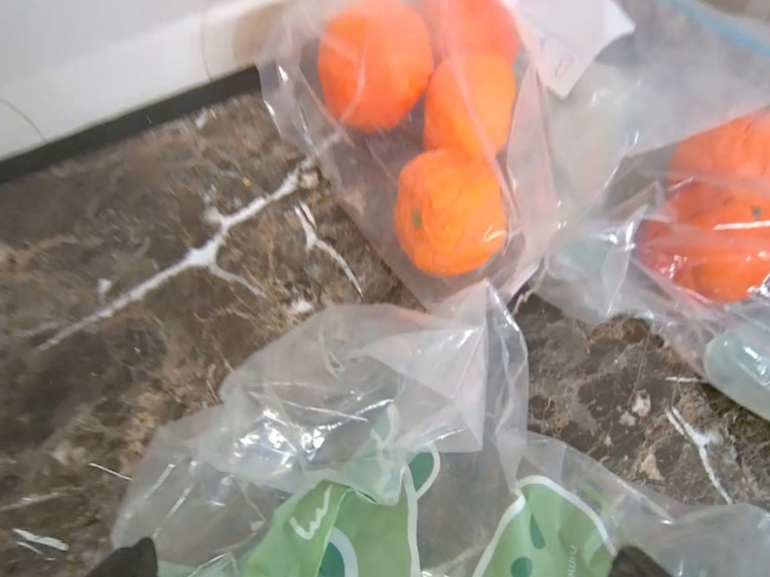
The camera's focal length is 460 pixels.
**Question:** To pick up the orange at (x=376, y=52), how wide is it across? (in meters) Return JSON.
**Answer:** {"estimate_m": 0.068}

